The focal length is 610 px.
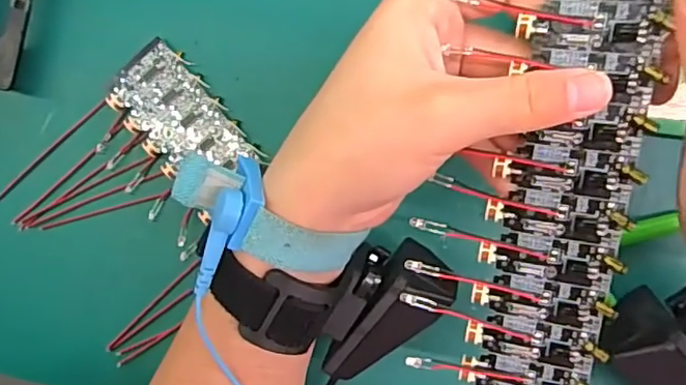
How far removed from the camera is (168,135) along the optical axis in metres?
0.31

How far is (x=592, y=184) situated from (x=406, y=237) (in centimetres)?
8.1

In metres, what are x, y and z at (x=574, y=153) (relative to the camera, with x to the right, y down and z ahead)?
(0.076, -0.013, 0.214)

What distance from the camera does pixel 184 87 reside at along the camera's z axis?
31.2 centimetres

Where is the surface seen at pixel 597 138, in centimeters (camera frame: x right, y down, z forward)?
(8.2, -1.8, 21.1)

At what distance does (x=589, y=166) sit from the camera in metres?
0.21

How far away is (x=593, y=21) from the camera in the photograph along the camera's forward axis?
205 millimetres

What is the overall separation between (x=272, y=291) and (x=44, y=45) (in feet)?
0.65

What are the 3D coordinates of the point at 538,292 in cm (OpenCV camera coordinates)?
(6.8, 3.6, 22.5)

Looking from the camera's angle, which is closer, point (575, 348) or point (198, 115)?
point (575, 348)

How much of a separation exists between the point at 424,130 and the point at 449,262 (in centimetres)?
8.9

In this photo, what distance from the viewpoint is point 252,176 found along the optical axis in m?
0.22

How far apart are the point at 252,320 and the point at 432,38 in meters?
0.12

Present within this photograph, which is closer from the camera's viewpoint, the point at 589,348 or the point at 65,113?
the point at 589,348

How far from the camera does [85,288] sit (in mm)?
402

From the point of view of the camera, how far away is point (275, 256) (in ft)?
0.71

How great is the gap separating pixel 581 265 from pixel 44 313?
0.33 m

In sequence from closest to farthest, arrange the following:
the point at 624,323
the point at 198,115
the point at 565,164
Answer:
the point at 565,164, the point at 624,323, the point at 198,115

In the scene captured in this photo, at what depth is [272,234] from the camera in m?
0.21

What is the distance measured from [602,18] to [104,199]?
0.25m

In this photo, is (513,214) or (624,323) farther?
(624,323)

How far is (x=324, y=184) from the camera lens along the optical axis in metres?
0.21

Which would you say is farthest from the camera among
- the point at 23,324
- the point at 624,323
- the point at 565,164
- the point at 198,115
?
the point at 23,324
